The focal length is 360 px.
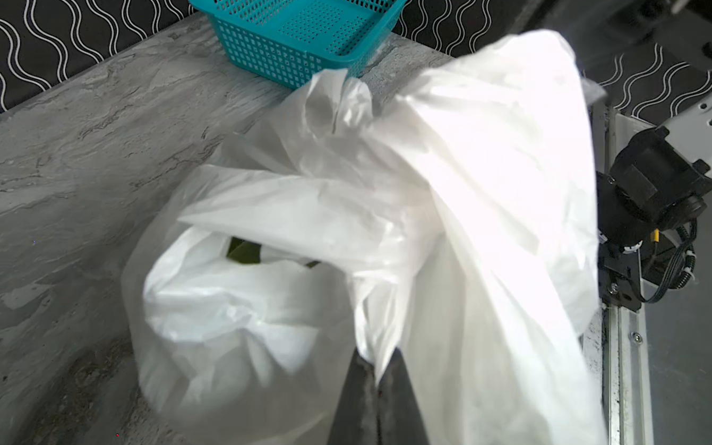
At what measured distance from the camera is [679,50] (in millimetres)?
114

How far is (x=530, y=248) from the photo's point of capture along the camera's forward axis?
0.303 feet

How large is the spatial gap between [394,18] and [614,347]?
0.532 metres

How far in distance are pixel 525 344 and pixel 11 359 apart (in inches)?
16.19

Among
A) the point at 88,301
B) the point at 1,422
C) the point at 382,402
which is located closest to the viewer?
the point at 382,402

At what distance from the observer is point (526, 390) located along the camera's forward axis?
0.310 ft

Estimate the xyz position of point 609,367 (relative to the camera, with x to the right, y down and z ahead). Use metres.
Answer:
(0.268, 0.141, 0.381)

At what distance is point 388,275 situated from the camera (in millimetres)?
92

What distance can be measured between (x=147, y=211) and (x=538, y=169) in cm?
42.7

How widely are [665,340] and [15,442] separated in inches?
23.82

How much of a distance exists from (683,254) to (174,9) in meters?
0.851

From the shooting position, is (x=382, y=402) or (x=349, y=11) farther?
(x=349, y=11)

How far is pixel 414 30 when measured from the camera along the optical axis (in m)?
0.698

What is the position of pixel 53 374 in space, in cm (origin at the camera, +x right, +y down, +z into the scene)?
(-24.5, 11.2, 33.2)

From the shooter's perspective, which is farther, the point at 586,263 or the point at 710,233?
the point at 710,233

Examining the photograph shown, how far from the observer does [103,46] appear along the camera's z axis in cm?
54.4

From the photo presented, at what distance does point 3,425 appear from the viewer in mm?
314

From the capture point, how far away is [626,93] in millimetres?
596

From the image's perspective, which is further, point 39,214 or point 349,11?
point 349,11

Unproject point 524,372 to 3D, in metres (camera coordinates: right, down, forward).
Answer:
(0.043, 0.035, 0.093)

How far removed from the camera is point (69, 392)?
328 mm

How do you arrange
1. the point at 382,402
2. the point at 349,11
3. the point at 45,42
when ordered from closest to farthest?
the point at 382,402 → the point at 45,42 → the point at 349,11

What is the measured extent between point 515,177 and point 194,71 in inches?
22.76
